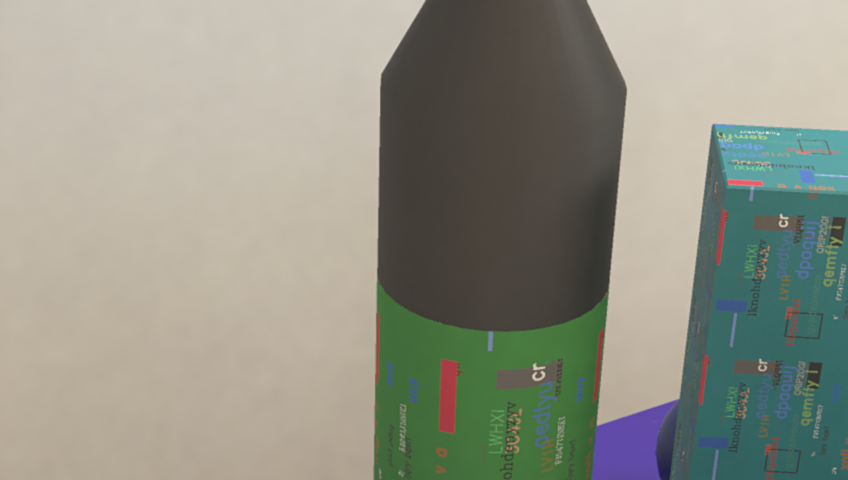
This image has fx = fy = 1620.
Which is further into the scene, pixel (705, 94) or pixel (8, 118)?
pixel (705, 94)
From the camera, how far is pixel (799, 474), in m? Round it. Leave out the unit.
0.60
Find the depth of pixel (498, 158). (Unit: m) Round it. Leave out the unit.
0.54
Say how far pixel (705, 94) is from pixel (601, 320). (Unit: m) Round it. Leave out the unit.
0.52
Any idea how far pixel (799, 474) is from pixel (460, 455), in m? Round it. Leave out the unit.
0.13
Guess how far pixel (601, 320) is from the lens. (Unit: m) Round it. Leave out the unit.
0.60
